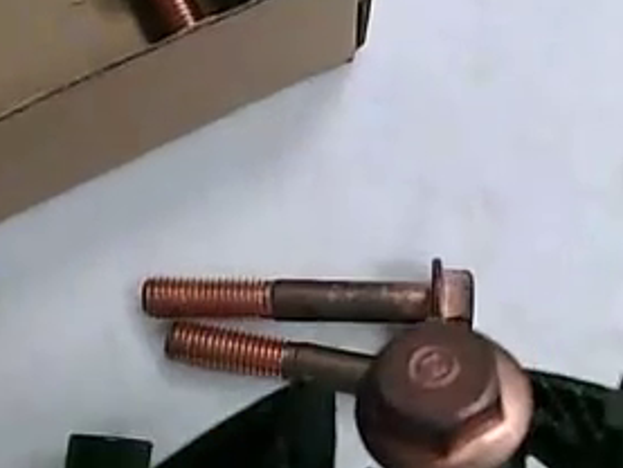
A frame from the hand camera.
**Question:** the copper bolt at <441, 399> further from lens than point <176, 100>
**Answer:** nope

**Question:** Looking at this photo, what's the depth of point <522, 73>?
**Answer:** 10.0 inches

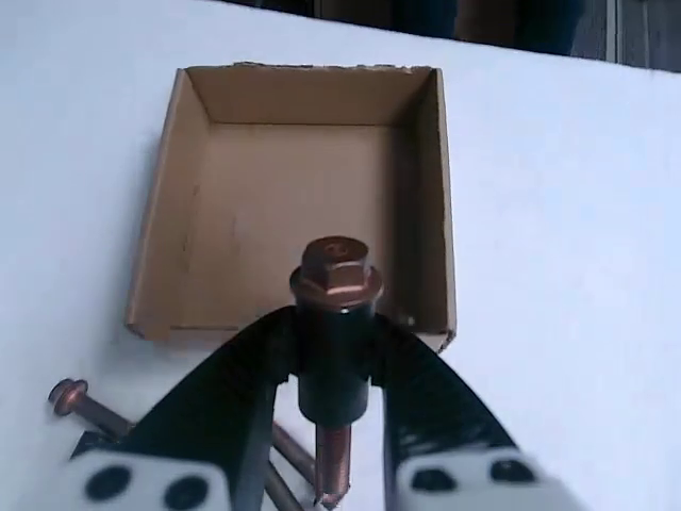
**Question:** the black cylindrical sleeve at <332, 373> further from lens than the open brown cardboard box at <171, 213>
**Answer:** nope

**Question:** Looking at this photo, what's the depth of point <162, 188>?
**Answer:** 9.9 inches

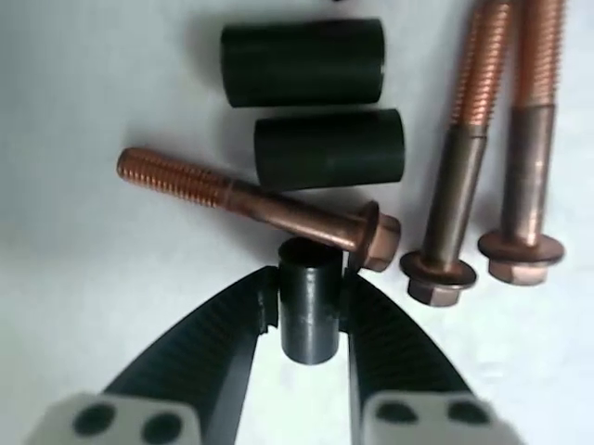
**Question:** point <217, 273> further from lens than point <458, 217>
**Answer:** yep

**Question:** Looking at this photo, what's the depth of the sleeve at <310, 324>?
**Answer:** 4.5 inches

